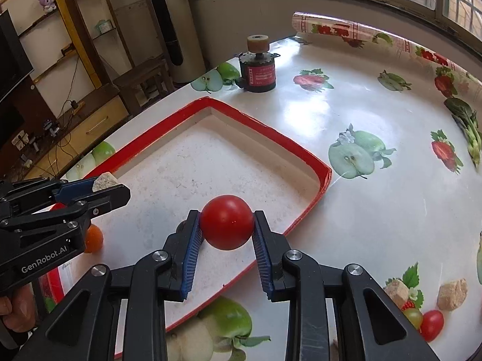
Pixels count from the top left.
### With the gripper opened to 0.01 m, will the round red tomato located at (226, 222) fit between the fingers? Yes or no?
No.

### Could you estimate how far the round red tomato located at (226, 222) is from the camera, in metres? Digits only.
0.103

